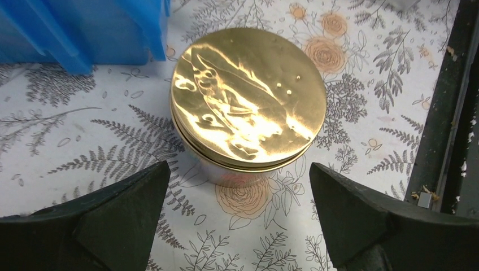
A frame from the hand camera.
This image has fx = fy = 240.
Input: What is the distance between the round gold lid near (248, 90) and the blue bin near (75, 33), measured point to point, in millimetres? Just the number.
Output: 121
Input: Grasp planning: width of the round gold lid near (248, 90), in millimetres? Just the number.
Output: 80
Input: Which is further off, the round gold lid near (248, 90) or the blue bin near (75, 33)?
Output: blue bin
